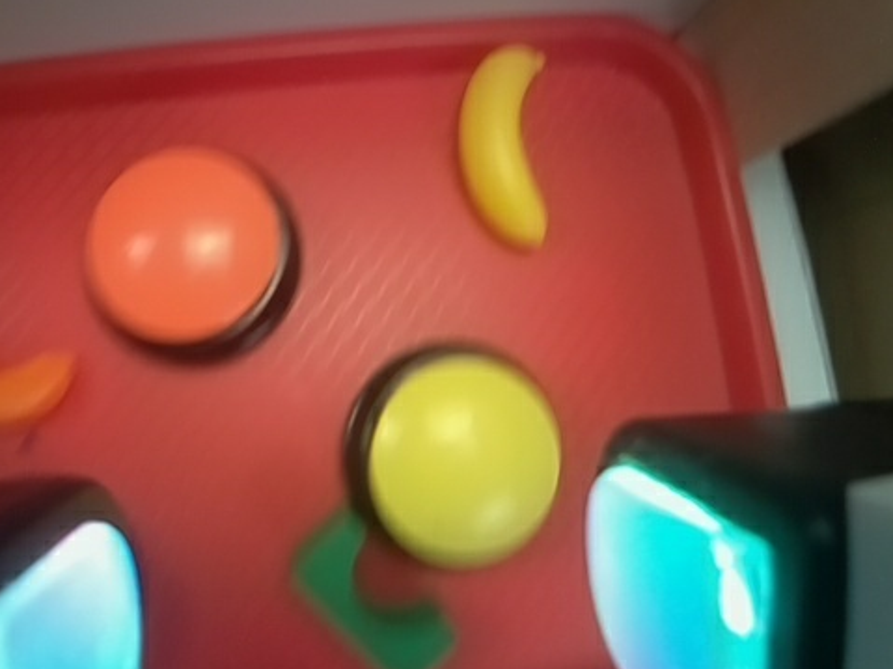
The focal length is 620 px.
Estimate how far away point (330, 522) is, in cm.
23.6
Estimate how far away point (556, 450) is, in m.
0.230
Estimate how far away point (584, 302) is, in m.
0.276
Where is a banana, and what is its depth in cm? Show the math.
Pixel: (500, 148)
Endpoints: (499, 49), (503, 239)
Size in pixels = √((503 − 499)² + (239 − 49)²) = 190 px
Real size ≈ 8.6 cm
Distance = focal length × real size / size in pixels = 620 × 8.6 / 190 = 28.1 cm
